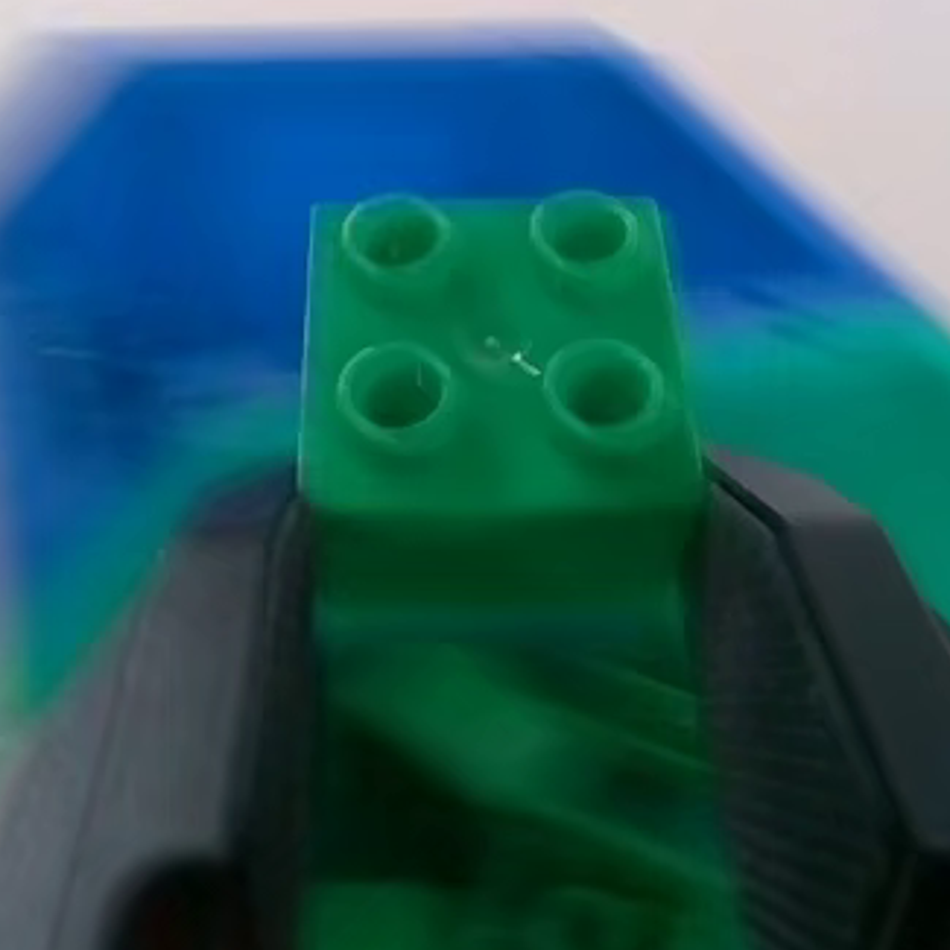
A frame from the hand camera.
<question>What's the green stud-topped block seen at column 498, row 439's width? I need it in millimeters. Leave out the unit.</question>
<answer>29</answer>
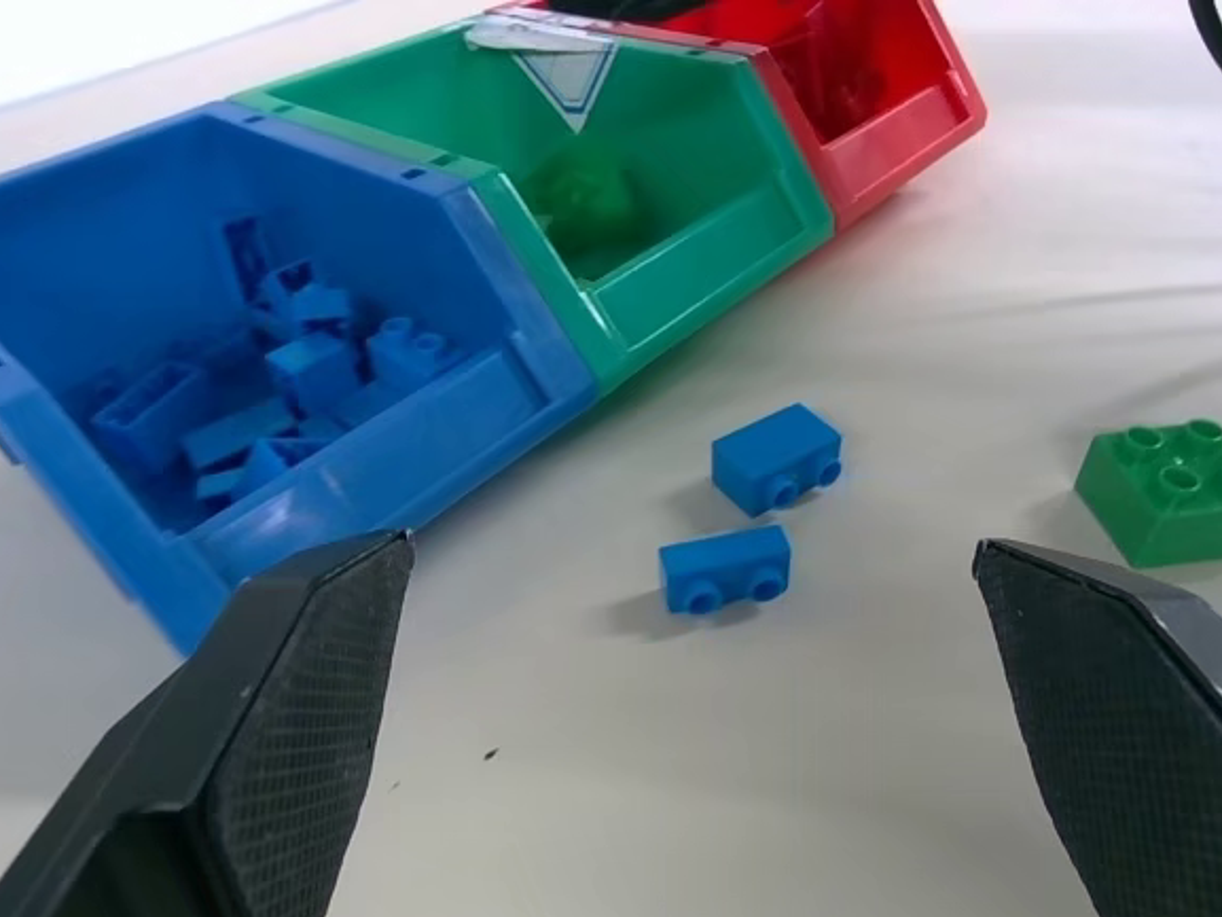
<question>What's the blue block seen at column 780, row 456's width? I need it in millimeters. Leave out the unit.</question>
<answer>36</answer>
